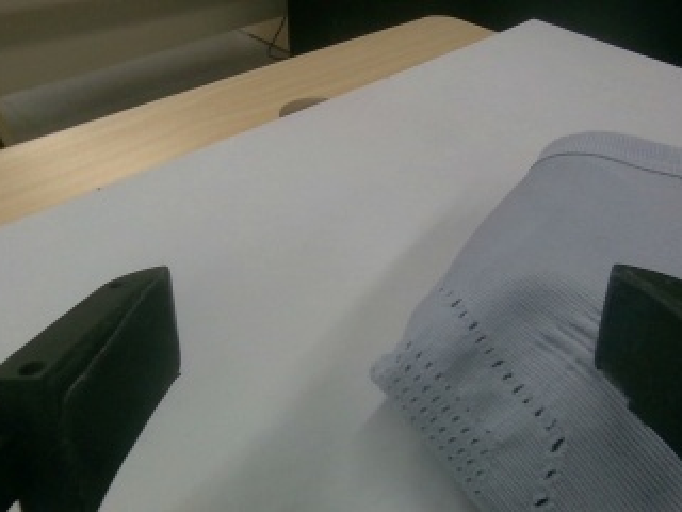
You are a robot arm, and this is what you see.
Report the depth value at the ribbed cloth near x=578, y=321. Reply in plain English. Approximately 10.9 cm.
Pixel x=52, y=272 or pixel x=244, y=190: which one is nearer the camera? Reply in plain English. Pixel x=52, y=272 is in front.
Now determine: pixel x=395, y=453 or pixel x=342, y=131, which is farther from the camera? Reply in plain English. Pixel x=342, y=131 is the more distant one.
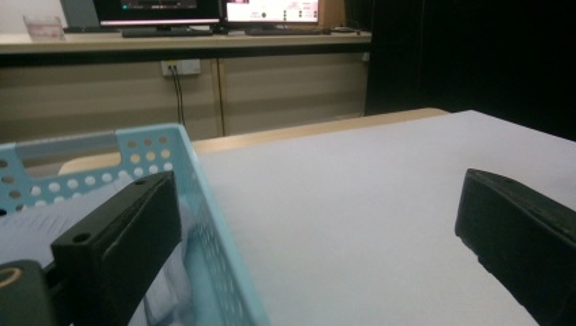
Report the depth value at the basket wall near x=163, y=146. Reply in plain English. Approximately 31.5 cm.
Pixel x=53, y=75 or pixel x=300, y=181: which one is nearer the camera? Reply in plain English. Pixel x=300, y=181 is in front.
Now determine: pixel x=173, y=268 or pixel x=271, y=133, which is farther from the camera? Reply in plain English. Pixel x=271, y=133 is the more distant one.
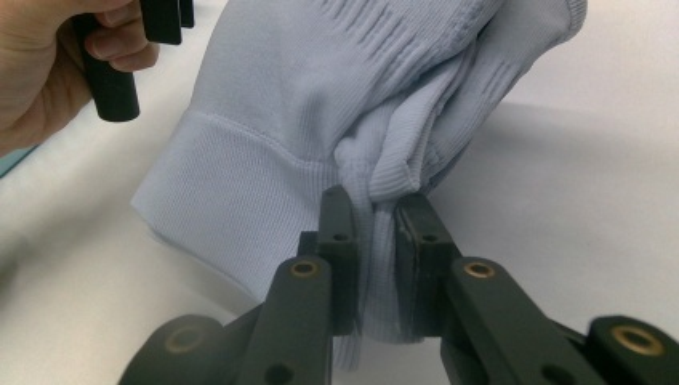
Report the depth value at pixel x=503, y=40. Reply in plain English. Approximately 9.7 cm.
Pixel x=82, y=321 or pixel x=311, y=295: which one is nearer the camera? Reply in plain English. Pixel x=311, y=295 is in front.
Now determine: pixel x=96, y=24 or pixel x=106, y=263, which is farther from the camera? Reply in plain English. Pixel x=106, y=263 is the more distant one.
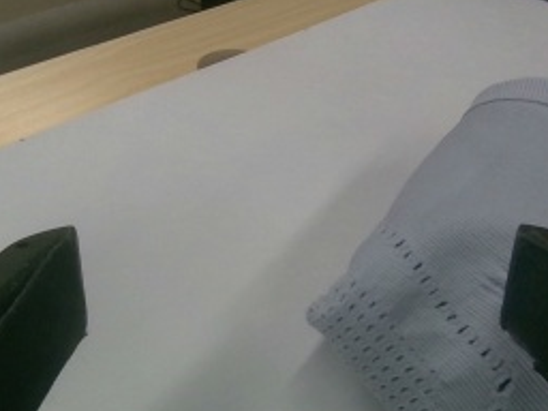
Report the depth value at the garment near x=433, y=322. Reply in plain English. Approximately 11.5 cm.
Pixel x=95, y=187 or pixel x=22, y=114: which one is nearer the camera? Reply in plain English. Pixel x=95, y=187 is in front.
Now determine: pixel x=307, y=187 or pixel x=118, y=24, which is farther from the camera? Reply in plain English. Pixel x=118, y=24 is the more distant one.
